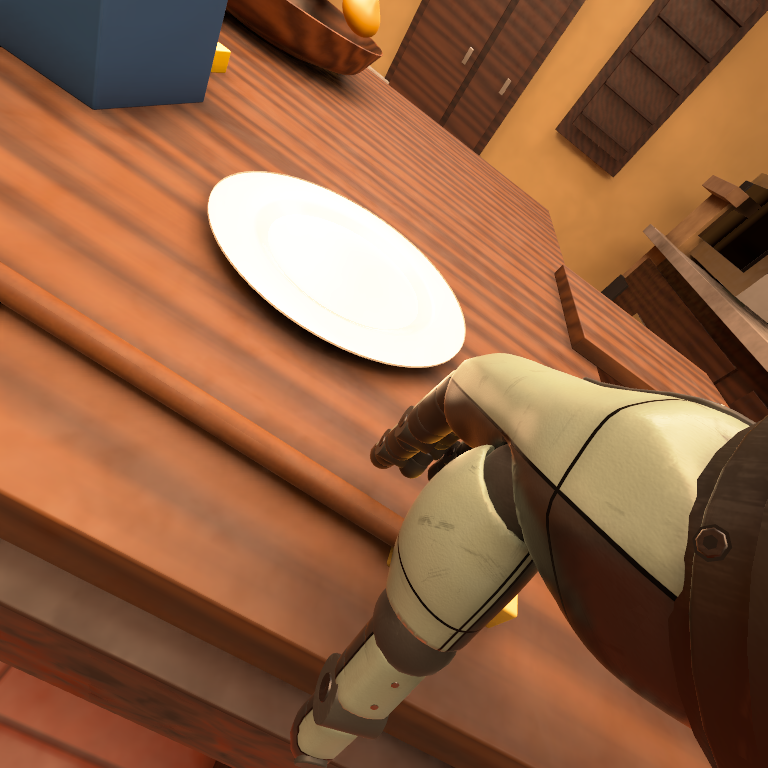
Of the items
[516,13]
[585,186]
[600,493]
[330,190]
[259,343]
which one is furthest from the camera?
[585,186]

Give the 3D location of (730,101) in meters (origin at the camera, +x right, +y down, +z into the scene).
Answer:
(2.138, -1.743, 2.550)

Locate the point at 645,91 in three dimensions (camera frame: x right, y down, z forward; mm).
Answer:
(1596, -1785, 2522)

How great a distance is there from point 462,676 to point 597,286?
3710 millimetres

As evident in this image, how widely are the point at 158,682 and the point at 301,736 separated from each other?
10.7 centimetres

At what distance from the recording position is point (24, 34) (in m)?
0.32

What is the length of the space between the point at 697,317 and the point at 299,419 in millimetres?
2391

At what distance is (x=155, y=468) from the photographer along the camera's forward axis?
0.625 ft

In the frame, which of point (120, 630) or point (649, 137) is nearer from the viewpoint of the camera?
point (120, 630)

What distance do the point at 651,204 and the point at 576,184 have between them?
0.54 m

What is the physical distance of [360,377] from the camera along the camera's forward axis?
12.17 inches

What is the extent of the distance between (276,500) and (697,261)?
3.11 metres

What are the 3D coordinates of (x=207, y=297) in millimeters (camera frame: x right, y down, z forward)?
(-119, -58, 278)

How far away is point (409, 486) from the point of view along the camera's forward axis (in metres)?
0.27

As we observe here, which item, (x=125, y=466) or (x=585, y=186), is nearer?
(x=125, y=466)

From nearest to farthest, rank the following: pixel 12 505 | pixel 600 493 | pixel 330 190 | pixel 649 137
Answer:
pixel 600 493
pixel 12 505
pixel 330 190
pixel 649 137

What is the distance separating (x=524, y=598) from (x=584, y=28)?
341.6 cm

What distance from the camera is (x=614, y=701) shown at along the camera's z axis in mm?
244

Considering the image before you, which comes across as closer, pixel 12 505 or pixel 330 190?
pixel 12 505

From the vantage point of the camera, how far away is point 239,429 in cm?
20.6

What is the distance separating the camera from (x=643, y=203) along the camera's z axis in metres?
2.96

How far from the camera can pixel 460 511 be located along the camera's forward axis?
0.283 feet

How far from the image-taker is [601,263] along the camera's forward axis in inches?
128.30
